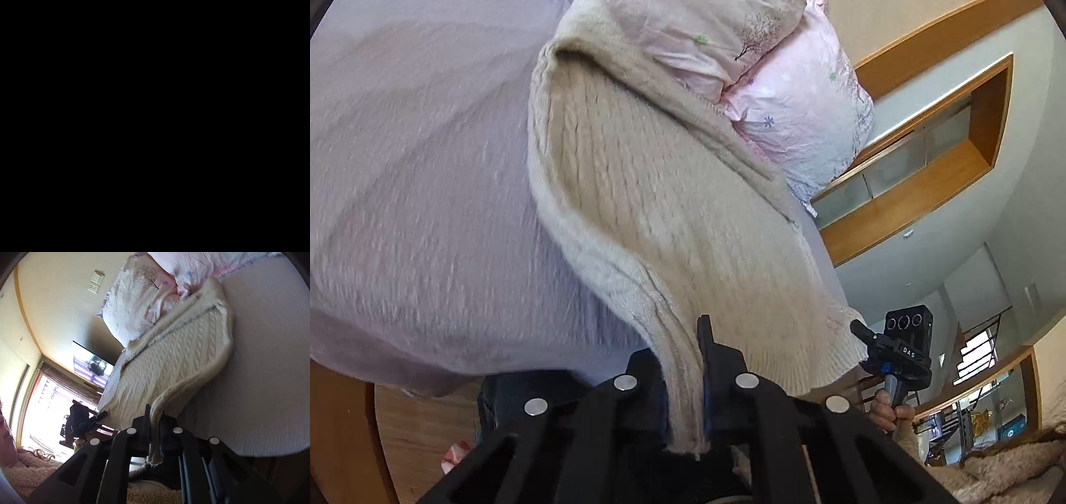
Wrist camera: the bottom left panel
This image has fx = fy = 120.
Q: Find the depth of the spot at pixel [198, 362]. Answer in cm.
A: About 17.7 centimetres
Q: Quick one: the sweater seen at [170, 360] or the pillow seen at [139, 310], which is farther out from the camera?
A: The pillow
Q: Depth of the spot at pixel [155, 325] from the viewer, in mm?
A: About 469 millimetres
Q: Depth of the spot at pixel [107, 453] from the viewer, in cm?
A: About 6.5 centimetres
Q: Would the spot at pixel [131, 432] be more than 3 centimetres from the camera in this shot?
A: Yes
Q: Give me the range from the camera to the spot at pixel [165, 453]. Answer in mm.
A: About 66 millimetres
